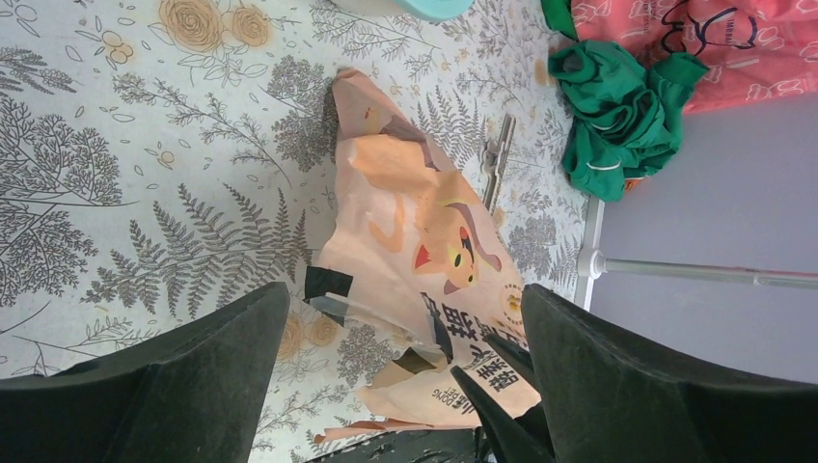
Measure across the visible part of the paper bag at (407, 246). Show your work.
Physical size ~ 26.8 cm
Endpoints: (385, 95), (434, 428)
Size in the image = sqrt((434 - 385)**2 + (428 - 95)**2) = 337 px
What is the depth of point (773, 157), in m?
0.67
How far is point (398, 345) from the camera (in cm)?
43.5
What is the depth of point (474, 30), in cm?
49.5
